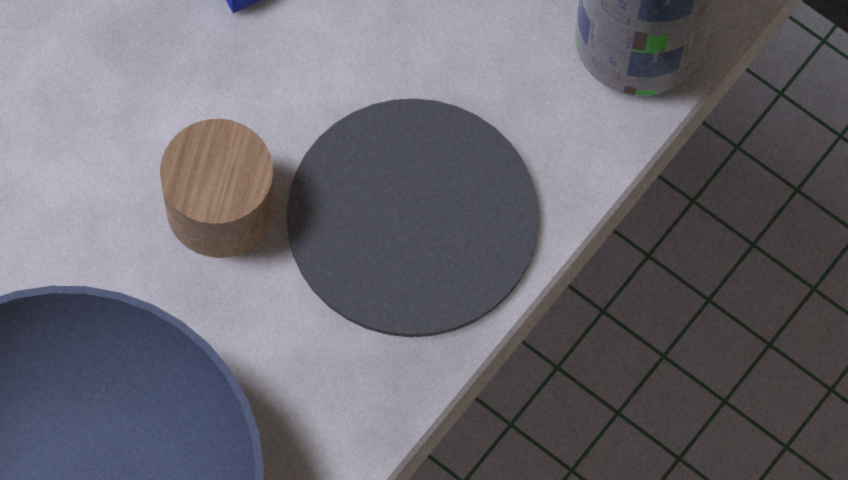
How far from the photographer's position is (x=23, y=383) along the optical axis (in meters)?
1.23

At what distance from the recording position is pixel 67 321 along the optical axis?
1.21 metres

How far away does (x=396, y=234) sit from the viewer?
4.135ft

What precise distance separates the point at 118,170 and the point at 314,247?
86 millimetres

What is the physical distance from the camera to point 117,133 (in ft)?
4.19

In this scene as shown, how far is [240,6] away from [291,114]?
1.98 inches

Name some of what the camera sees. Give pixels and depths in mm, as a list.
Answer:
- coaster (412, 217): 1263 mm

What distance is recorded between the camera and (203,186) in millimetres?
1229

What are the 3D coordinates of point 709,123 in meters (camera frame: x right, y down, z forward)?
(0.198, -0.081, 2.212)

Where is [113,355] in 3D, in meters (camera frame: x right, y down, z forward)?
(-0.119, 0.044, 1.220)

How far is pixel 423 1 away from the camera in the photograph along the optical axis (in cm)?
130.0

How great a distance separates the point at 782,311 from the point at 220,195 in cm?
99.3

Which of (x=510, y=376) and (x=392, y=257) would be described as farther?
(x=510, y=376)

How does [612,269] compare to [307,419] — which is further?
[612,269]

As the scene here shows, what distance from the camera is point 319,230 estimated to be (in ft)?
4.14

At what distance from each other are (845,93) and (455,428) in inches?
14.41

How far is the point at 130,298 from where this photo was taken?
47.13 inches
